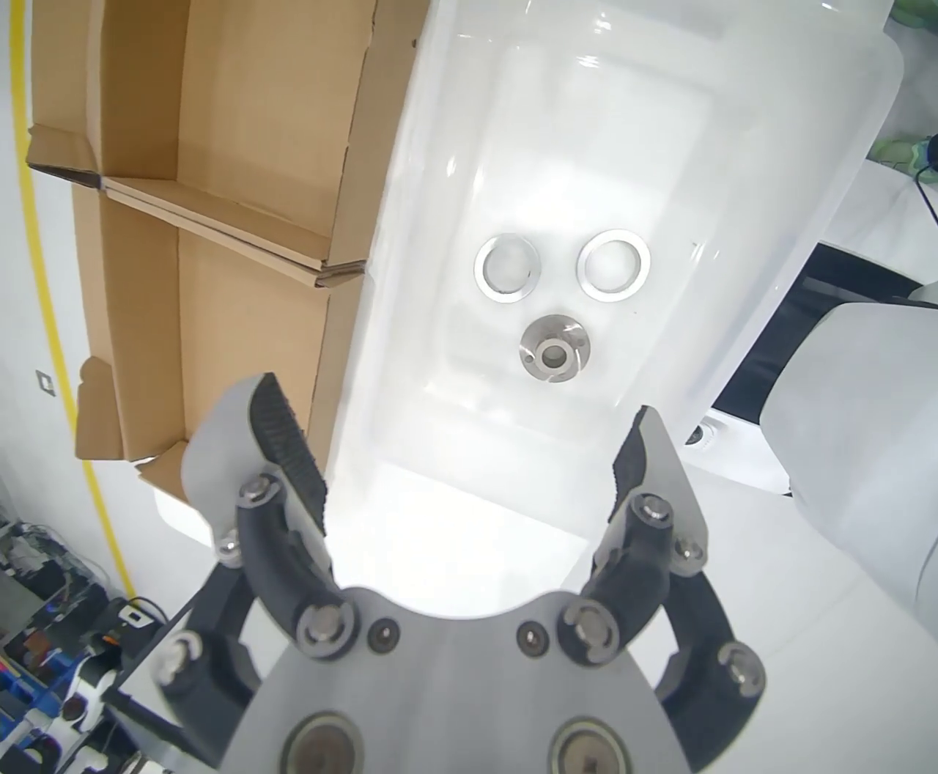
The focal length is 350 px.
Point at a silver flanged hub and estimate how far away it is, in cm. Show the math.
Location: (555, 342)
Opposite edges: (519, 348), (590, 348)
Size in pixels = 590 - 519 = 71 px
Actual size: about 5.5 cm
Depth = focal length * actual size / size in pixels = 350 * 5.5 / 71 = 27.1 cm
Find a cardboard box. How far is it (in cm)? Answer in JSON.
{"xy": [223, 141], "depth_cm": 28.3}
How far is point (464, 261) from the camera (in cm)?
28.0
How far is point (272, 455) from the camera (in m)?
0.09
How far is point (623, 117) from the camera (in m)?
0.22
